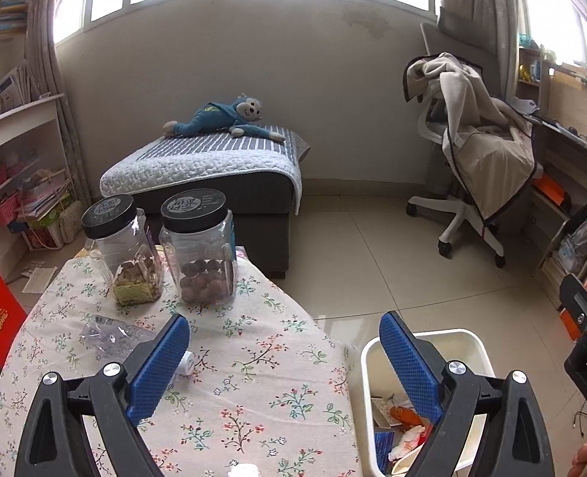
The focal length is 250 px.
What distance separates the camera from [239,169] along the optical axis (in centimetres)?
55.0

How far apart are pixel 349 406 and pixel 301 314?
0.167 metres

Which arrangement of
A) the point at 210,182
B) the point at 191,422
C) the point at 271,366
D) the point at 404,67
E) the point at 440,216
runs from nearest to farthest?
the point at 191,422, the point at 271,366, the point at 210,182, the point at 404,67, the point at 440,216

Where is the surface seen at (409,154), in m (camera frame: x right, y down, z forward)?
(0.621, -0.455, 1.202)

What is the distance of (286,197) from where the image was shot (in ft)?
1.954

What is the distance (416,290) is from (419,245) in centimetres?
27.6

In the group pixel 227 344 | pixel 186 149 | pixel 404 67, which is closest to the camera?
pixel 227 344

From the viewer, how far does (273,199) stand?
1.959ft

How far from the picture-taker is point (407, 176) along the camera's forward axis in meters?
1.277

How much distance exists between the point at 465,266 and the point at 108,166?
175.8 centimetres

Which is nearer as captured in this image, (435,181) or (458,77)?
(458,77)

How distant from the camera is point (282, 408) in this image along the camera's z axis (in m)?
0.245

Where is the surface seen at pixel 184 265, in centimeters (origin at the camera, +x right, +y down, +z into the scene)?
(-14.6, 3.6, 31.6)

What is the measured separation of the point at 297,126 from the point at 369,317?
0.862 meters

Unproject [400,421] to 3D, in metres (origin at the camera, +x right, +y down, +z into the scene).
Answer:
(0.213, 0.350, 0.362)

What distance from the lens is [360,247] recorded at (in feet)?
3.059

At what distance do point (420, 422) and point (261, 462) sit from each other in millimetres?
348

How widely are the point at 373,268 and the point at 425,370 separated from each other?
2.663 ft

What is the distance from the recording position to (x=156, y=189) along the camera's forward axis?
1.820 feet

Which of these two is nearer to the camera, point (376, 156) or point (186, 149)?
point (186, 149)

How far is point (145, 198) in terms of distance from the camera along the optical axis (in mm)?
568

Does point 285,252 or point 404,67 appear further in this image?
point 404,67

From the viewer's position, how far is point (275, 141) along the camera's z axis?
0.710m
